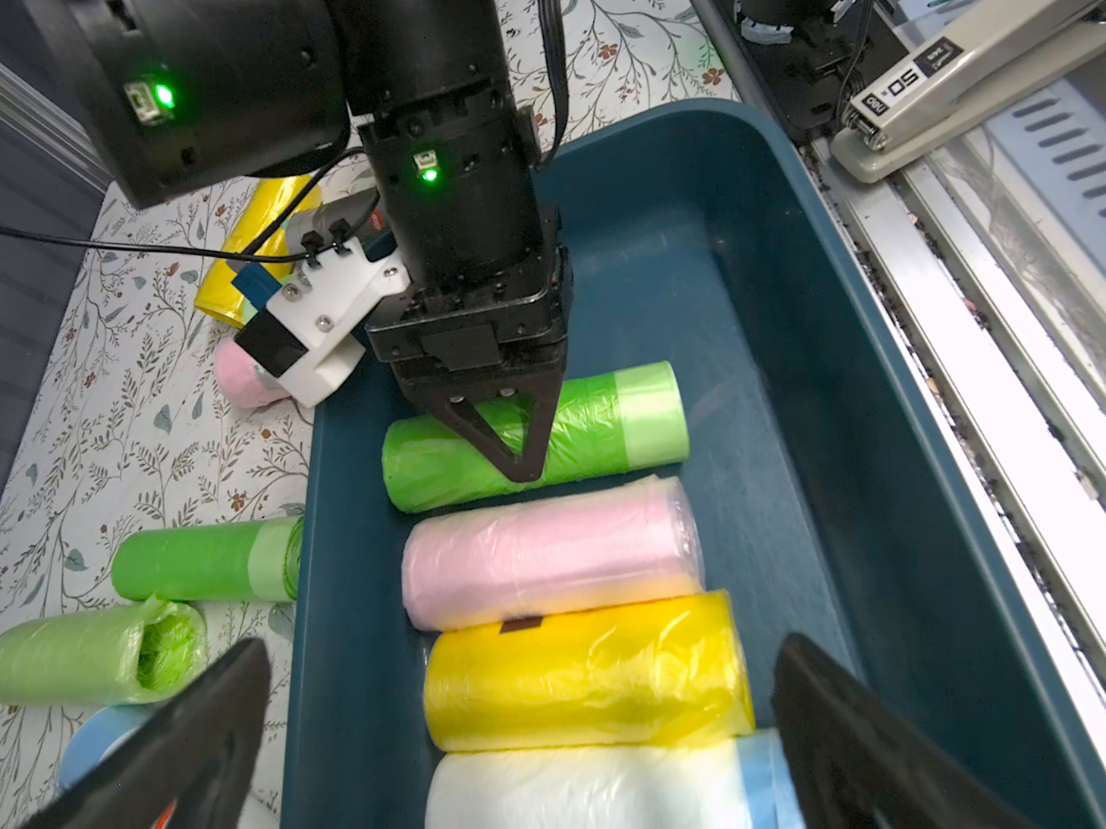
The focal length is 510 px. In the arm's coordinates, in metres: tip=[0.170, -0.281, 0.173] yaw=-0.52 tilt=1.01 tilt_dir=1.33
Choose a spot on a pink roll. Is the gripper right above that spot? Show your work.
Pink roll: pixel (547, 550)
Spot straight below the gripper: (640, 657)
Offset right in the image ≈ -0.033 m
Offset up in the image ≈ 0.037 m
Image right, in the arm's axes = (cos(yaw), sin(yaw)) = (cos(-0.52), sin(-0.52)) = (0.868, -0.497)
Image up, in the arm's axes = (-sin(yaw), cos(yaw)) = (0.497, 0.868)
Move = offset right × image right + offset up × image up = -0.033 × (0.868, -0.497) + 0.037 × (0.497, 0.868) = (-0.010, 0.049) m
Target = tip + move = (0.170, -0.281) + (-0.010, 0.049) = (0.160, -0.232) m
Distance to move = √((-0.010)² + 0.049²) = 0.050 m
Lined up (within 0.02 m)? 0.050 ≥ 0.02, so no
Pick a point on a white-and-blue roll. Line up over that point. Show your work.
White-and-blue roll: pixel (585, 785)
Spot straight below the gripper: (640, 657)
Offset right in the image ≈ -0.025 m
Offset up in the image ≈ -0.037 m
Image right, in the arm's axes = (cos(yaw), sin(yaw)) = (cos(-0.52), sin(-0.52)) = (0.868, -0.497)
Image up, in the arm's axes = (-sin(yaw), cos(yaw)) = (0.497, 0.868)
Move = offset right × image right + offset up × image up = -0.025 × (0.868, -0.497) + (-0.037) × (0.497, 0.868) = (-0.040, -0.020) m
Target = tip + move = (0.170, -0.281) + (-0.040, -0.020) = (0.130, -0.301) m
Distance to move = √((-0.040)² + (-0.020)²) = 0.045 m
Lined up before the move (within 0.02 m)? 0.045 ≥ 0.02, so no
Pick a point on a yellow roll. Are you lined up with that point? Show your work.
Yellow roll: pixel (585, 676)
Spot straight below the gripper: (640, 657)
Offset right in the image ≈ -0.021 m
Offset up in the image ≈ -0.005 m
Image right, in the arm's axes = (cos(yaw), sin(yaw)) = (cos(-0.52), sin(-0.52)) = (0.868, -0.497)
Image up, in the arm's axes = (-sin(yaw), cos(yaw)) = (0.497, 0.868)
Move = offset right × image right + offset up × image up = -0.021 × (0.868, -0.497) + (-0.005) × (0.497, 0.868) = (-0.021, 0.006) m
Target = tip + move = (0.170, -0.281) + (-0.021, 0.006) = (0.149, -0.275) m
Distance to move = √((-0.021)² + 0.006²) = 0.022 m
Lined up (within 0.02 m)? 0.022 ≥ 0.02, so no
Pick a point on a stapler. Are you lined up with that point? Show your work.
Stapler: pixel (988, 52)
Spot straight below the gripper: (640, 657)
Offset right in the image ≈ 0.181 m
Offset up in the image ≈ 0.227 m
Image right, in the arm's axes = (cos(yaw), sin(yaw)) = (cos(-0.52), sin(-0.52)) = (0.868, -0.497)
Image up, in the arm's axes = (-sin(yaw), cos(yaw)) = (0.497, 0.868)
Move = offset right × image right + offset up × image up = 0.181 × (0.868, -0.497) + 0.227 × (0.497, 0.868) = (0.270, 0.107) m
Target = tip + move = (0.170, -0.281) + (0.270, 0.107) = (0.440, -0.174) m
Distance to move = √(0.270² + 0.107²) = 0.290 m
Lined up (within 0.02 m)? 0.290 ≥ 0.02, so no
